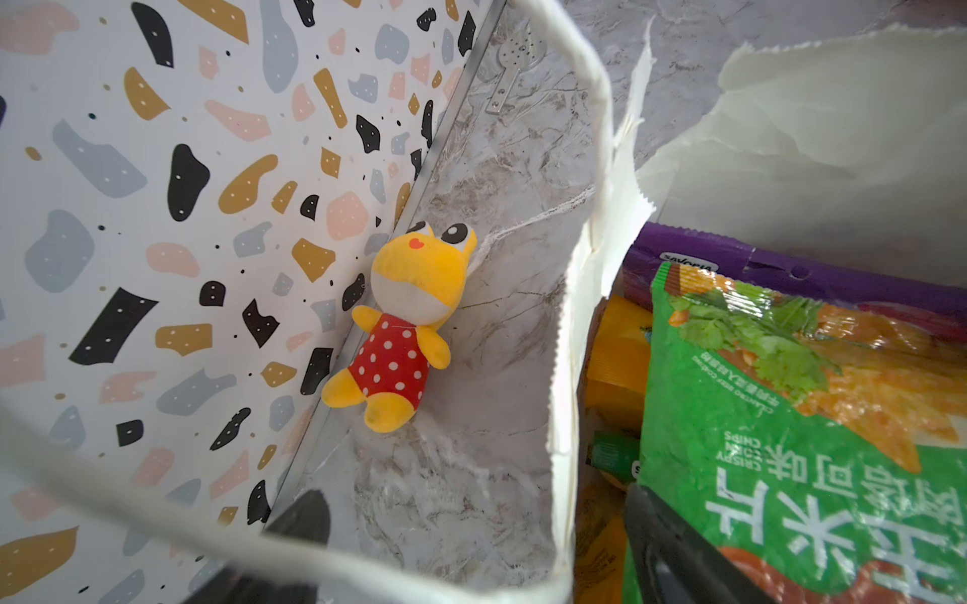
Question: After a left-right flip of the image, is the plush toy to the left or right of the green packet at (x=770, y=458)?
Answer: right

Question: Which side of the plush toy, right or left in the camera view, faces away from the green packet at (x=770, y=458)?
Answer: left

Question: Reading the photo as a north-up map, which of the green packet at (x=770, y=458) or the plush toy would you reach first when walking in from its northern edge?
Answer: the plush toy

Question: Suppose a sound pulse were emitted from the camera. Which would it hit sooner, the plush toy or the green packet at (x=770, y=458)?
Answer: the green packet

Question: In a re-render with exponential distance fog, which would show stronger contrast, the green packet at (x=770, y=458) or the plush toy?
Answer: the green packet

